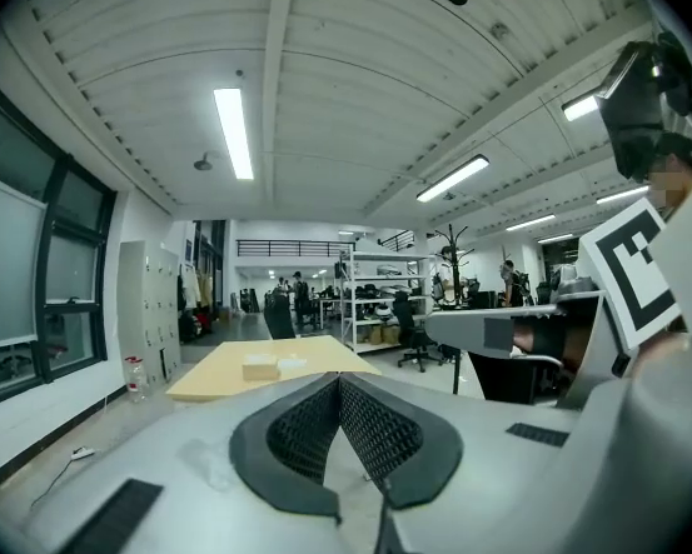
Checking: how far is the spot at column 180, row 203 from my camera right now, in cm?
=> The spot at column 180, row 203 sits about 245.5 cm away.
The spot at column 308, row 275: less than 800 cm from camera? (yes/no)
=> Yes.
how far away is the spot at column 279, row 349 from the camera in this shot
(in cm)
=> 124.9 cm from the camera.
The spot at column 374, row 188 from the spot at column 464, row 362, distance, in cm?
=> approx 300.8 cm
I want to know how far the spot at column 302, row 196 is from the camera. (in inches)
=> Around 116.5 in.
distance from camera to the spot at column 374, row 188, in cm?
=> About 283.6 cm.
